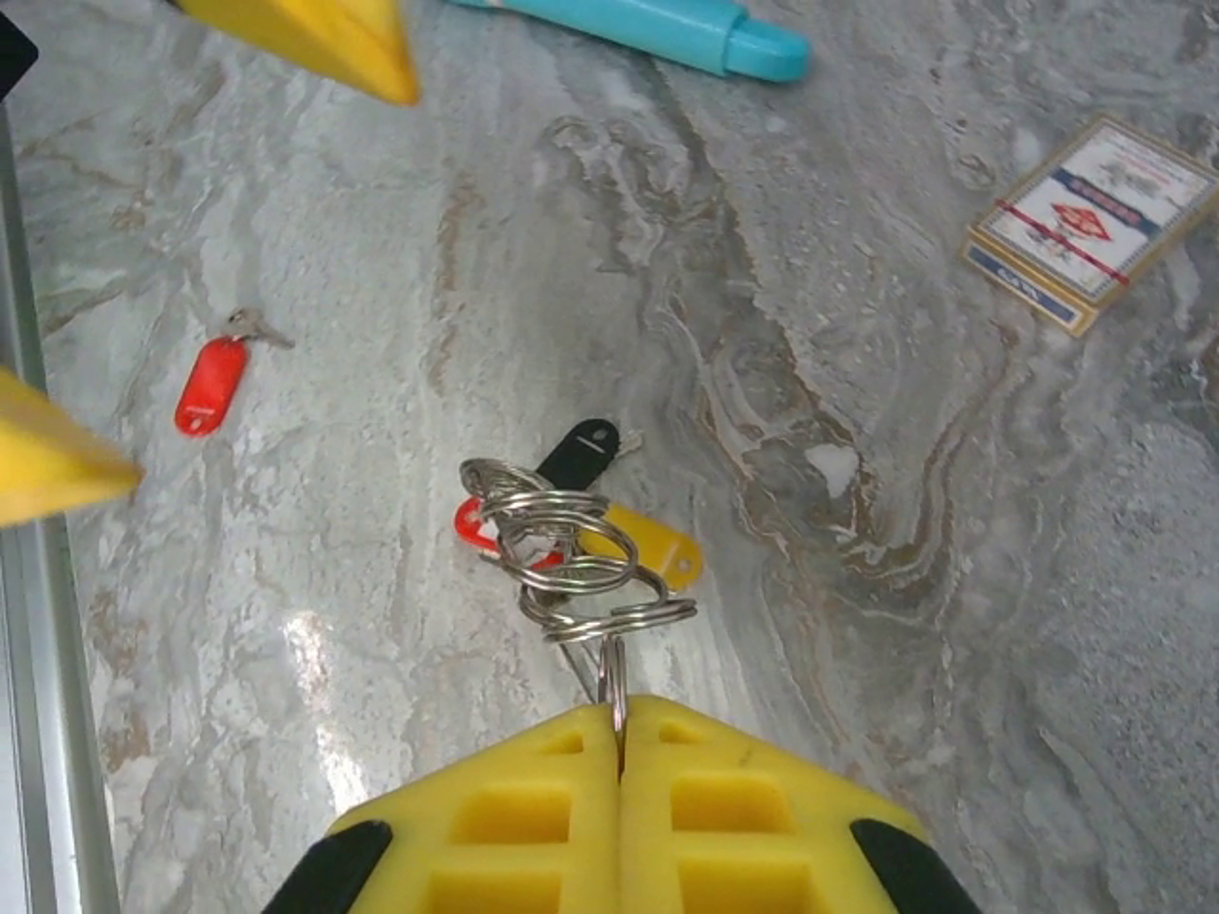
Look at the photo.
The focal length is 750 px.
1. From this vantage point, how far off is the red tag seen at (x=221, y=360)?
33.0 centimetres
